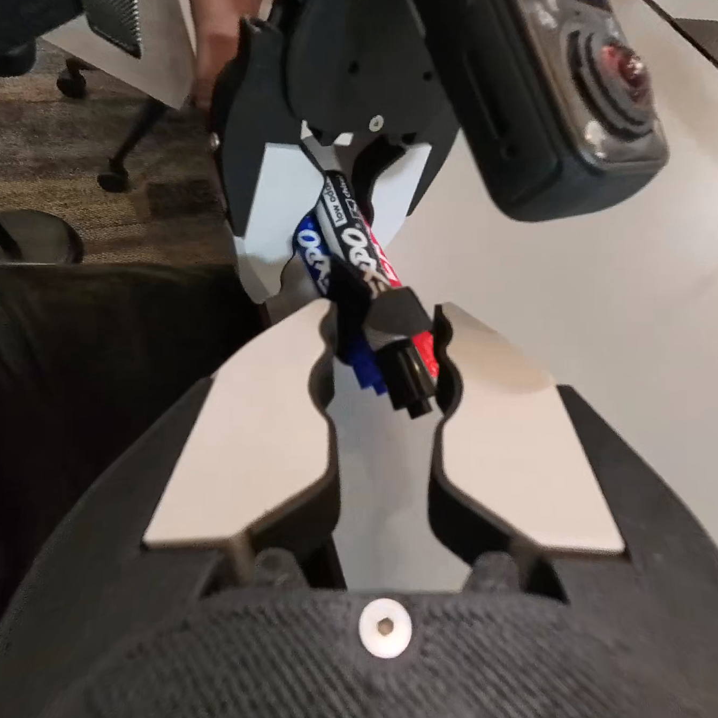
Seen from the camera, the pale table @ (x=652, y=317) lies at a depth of 10.7 inches.
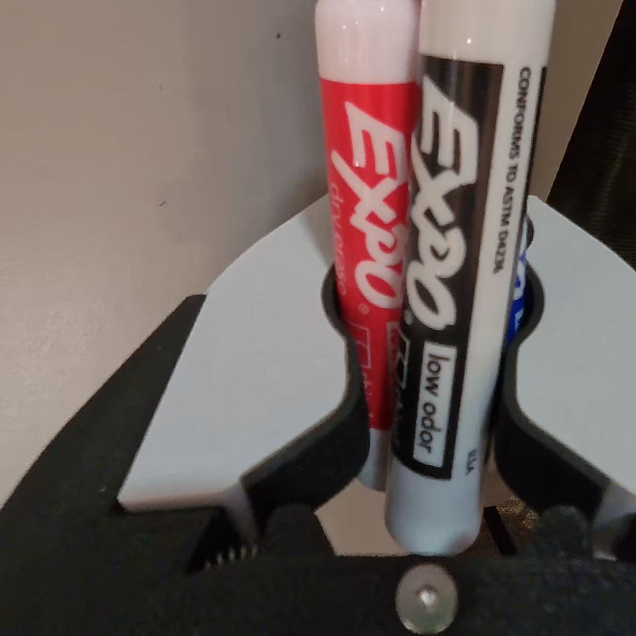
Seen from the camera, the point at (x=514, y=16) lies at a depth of 2.1 inches.
